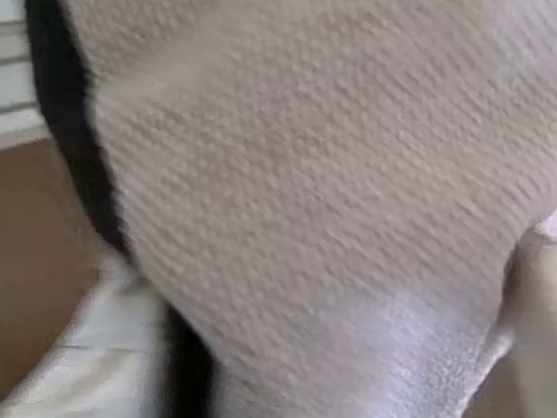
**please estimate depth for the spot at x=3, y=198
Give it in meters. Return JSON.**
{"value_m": 0.709}

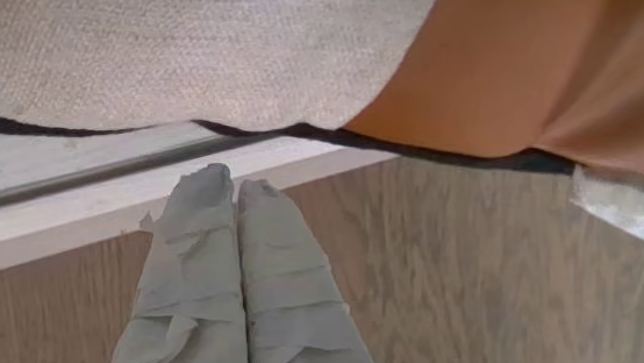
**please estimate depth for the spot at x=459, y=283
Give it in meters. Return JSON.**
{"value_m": 0.585}

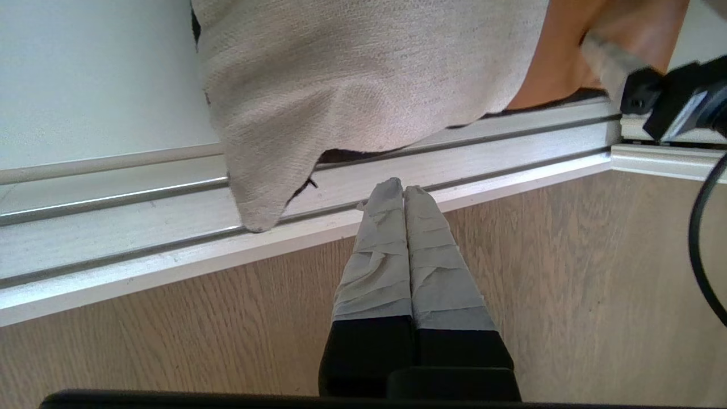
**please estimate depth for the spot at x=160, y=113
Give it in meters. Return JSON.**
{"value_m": 0.264}

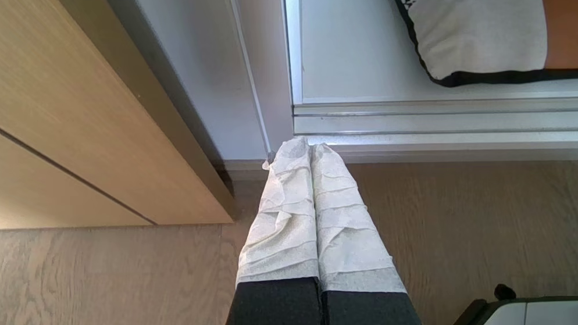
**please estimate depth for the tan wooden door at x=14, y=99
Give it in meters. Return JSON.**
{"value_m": 0.292}

